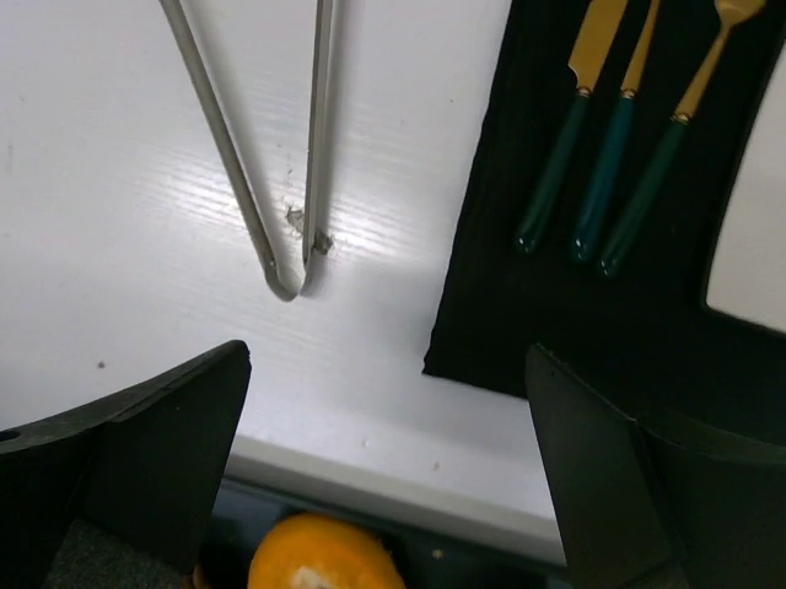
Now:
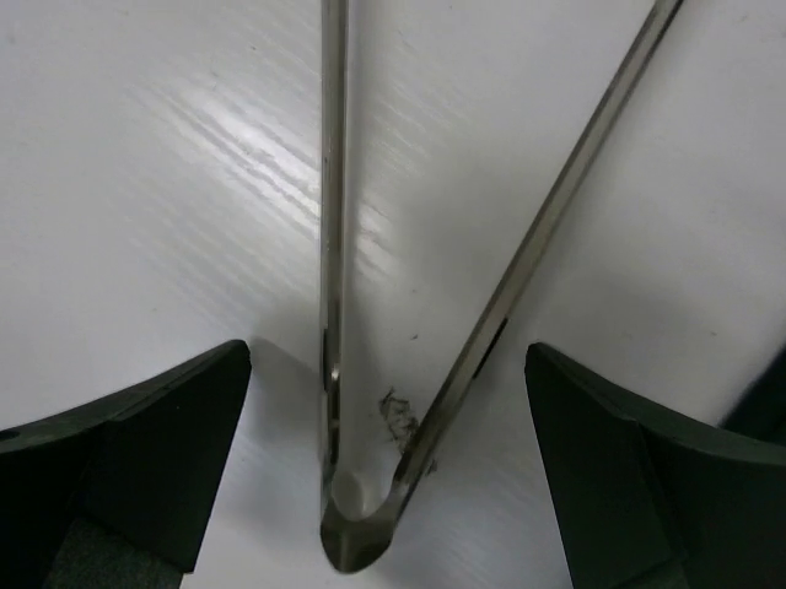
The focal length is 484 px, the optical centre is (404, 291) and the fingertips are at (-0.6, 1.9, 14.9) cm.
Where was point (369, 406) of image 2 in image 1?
[281, 222]
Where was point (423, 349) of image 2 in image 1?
[297, 176]
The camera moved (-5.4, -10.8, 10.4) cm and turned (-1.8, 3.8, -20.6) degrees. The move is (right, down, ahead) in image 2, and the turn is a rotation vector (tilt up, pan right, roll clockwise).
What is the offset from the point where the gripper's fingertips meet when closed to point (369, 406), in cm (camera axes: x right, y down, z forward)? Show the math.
Same point in image 1: (281, 222)
Lens distortion: small
With the camera's turn undone = (281, 222) rotated by (1.8, -3.8, 20.6) degrees = (282, 160)
Parallax in y = 160 - 406 = -246 px
Pixels from centre = 160 - 291 = -131 px
Depth = (focal length * move down - pixels from centre * move ahead) / parallax = (484 * (-10.8) - (-131) * 10.4) / (-246) = (-5227.2 - (-1362.4)) / (-246) = -3864.8 / (-246) = 15.7 cm
Right of the camera = (x - centre x) * depth / focal length = (369 - 404) * 15.7 / 484 = -1.1 cm
Down from the camera = (y - centre y) * depth / focal length = (406 - 291) * 15.7 / 484 = 3.7 cm
Offset = (right, down, depth) - fingertips = (-1.1, 3.7, 15.7) - (-0.6, 1.9, 14.9) = (-0.5, 1.8, 0.8) cm
Would the fingertips close on that exact spot? no
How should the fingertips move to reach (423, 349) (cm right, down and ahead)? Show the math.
Same point in image 1: (297, 176)
Lens distortion: small
With the camera's turn undone = (297, 176) rotated by (1.8, -3.8, 20.6) degrees = (314, 121)
Parallax in y = 121 - 349 = -228 px
Pixels from centre = 121 - 291 = -170 px
Depth = (focal length * move down - pixels from centre * move ahead) / parallax = (484 * (-10.8) - (-170) * 10.4) / (-228) = (-5227.2 - (-1768)) / (-228) = -3459.2 / (-228) = 15.2 cm
Right of the camera = (x - centre x) * depth / focal length = (423 - 404) * 15.2 / 484 = 0.6 cm
Down from the camera = (y - centre y) * depth / focal length = (349 - 291) * 15.2 / 484 = 1.8 cm
Offset = (right, down, depth) - fingertips = (0.6, 1.8, 15.2) - (-0.6, 1.9, 14.9) = (1.2, -0.1, 0.3) cm
Would the fingertips close on that exact spot? yes
